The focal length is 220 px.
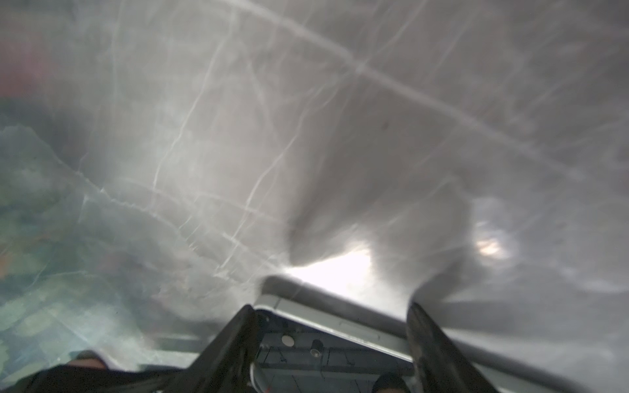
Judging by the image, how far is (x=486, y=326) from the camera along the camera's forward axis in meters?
0.09

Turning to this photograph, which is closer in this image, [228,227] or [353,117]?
[353,117]

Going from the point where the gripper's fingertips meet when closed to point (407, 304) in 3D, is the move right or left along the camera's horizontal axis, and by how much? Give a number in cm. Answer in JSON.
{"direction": "right", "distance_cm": 3.4}

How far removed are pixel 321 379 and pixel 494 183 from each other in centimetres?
11.9

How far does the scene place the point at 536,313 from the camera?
78 millimetres

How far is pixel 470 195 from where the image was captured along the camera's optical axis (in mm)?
73

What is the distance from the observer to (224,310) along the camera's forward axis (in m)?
0.13

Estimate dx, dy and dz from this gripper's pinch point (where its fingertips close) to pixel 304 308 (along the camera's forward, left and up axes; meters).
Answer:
(0.015, 0.011, -0.005)

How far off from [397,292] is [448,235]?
0.03 meters

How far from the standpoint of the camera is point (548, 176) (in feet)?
0.21

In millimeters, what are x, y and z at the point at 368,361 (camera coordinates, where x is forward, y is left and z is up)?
(102, -19, -75)

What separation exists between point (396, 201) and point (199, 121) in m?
0.09

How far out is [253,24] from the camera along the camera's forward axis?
7.6 centimetres

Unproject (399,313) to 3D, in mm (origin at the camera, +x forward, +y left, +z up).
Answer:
(96, -31, -50)

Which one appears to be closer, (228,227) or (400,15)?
(400,15)

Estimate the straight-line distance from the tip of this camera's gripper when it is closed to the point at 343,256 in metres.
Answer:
0.03

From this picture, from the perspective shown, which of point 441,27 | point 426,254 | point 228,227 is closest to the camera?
point 441,27

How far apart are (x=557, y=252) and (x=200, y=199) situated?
143mm

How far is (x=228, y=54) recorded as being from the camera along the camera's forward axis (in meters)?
0.08

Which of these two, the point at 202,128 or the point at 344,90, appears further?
the point at 202,128

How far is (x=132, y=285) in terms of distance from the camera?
0.502 feet

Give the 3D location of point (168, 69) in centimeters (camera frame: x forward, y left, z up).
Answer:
(9.1, 6.6, 4.7)

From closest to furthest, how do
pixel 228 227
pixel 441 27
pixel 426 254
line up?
pixel 441 27 → pixel 426 254 → pixel 228 227

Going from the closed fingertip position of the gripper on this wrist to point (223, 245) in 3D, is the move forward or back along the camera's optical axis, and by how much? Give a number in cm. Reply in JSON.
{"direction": "forward", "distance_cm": 1.9}

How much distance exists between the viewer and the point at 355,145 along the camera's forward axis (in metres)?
0.08

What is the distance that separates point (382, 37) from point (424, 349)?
0.10 m

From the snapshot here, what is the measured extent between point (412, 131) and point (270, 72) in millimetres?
54
